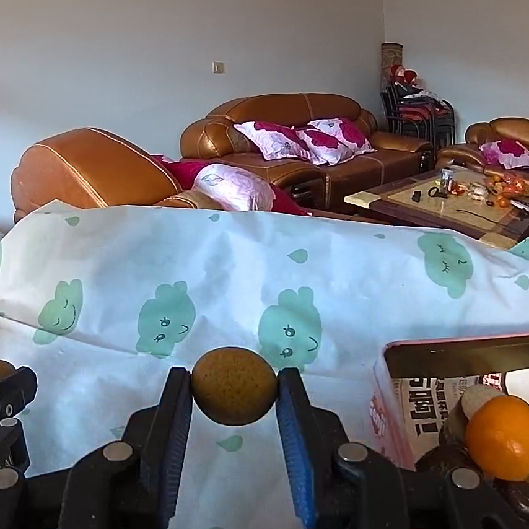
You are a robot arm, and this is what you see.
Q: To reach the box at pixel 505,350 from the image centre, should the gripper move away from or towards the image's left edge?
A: away from
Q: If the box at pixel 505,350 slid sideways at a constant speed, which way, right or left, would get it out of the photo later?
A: left
